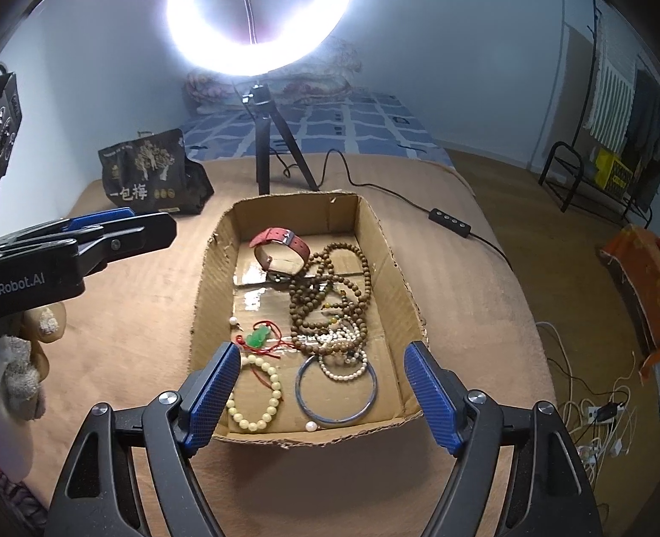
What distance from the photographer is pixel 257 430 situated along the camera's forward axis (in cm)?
18.0

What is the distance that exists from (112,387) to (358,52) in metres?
1.66

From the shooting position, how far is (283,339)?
243 mm

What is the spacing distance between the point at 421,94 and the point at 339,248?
1.49m

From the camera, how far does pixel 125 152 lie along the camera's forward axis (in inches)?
12.69

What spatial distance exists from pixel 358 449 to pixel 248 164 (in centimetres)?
53.7

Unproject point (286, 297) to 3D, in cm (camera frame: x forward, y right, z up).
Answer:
(27.9, -4.7, -3.1)

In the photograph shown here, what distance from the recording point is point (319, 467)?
0.552 ft

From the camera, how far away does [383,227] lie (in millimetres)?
368

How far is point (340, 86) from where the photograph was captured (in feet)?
2.94

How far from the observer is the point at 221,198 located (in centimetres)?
42.3

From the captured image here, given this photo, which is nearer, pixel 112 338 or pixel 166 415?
pixel 166 415

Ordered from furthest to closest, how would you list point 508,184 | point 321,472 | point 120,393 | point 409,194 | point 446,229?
point 508,184 → point 409,194 → point 446,229 → point 120,393 → point 321,472

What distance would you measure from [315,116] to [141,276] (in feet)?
2.58

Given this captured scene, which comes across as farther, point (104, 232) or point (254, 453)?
point (254, 453)

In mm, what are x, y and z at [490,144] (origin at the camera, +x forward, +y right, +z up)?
(1419, 1118, 868)

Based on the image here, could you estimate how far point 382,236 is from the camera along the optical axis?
26.2cm

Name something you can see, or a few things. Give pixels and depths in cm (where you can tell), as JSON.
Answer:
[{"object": "blue bangle", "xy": [336, 387]}, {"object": "cream bead bracelet", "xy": [259, 395]}, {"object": "black tripod", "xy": [264, 141], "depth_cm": 33.2}, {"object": "shallow cardboard box", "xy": [382, 251], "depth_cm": 26.2}, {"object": "red-strap watch", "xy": [281, 251]}, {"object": "black snack bag", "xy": [154, 174], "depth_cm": 35.0}]
